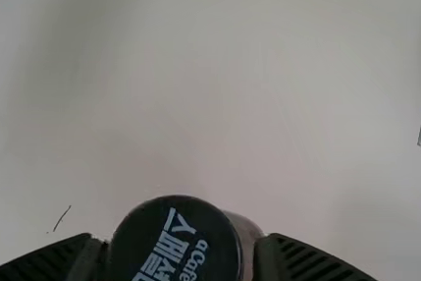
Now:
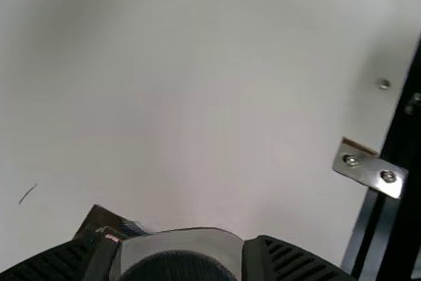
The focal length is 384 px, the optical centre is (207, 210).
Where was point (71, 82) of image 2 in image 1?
[95, 84]
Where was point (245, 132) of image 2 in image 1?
[306, 114]
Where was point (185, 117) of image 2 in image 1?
[233, 107]
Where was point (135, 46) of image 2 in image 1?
[164, 35]
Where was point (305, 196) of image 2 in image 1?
[391, 181]
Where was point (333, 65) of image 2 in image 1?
[396, 24]
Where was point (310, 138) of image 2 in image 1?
[385, 111]
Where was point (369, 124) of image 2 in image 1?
out of view
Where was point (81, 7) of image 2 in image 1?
[97, 1]
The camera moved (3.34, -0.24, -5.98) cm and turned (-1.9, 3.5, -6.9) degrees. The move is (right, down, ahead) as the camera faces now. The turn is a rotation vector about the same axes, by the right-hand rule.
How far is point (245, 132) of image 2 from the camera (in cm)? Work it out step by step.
Match in image 1: (306, 114)
Lens distortion: small
With the camera's turn undone = (306, 114) rotated by (1.9, -3.5, 6.9) degrees = (294, 113)
Shift in x = 294 - 245 = 49 px
Pixels from centre = 294 - 207 = 87 px
Depth = (focal length * move right - pixels from centre * move ahead) / shift = (384 * 3.34 - 87 * (-5.98)) / 49 = (1282.56 - (-520.26)) / 49 = 1802.82 / 49 = 36.8 cm
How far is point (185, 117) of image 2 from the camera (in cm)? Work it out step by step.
Match in image 1: (233, 107)
Lens distortion: small
With the camera's turn undone = (233, 107) rotated by (1.9, -3.5, 6.9) degrees = (223, 96)
Shift in x = 223 - 185 = 38 px
Pixels from centre = 223 - 207 = 16 px
Depth = (focal length * move right - pixels from centre * move ahead) / shift = (384 * 3.34 - 16 * (-5.98)) / 38 = (1282.56 - (-95.68)) / 38 = 1378.24 / 38 = 36.3 cm
